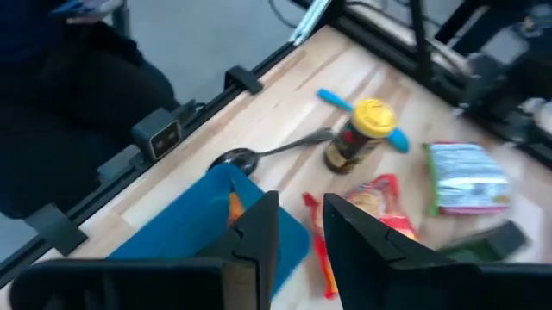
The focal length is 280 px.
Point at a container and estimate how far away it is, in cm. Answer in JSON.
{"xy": [371, 125], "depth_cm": 31.2}
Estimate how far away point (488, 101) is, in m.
0.501
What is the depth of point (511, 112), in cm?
50.0
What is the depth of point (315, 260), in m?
0.330
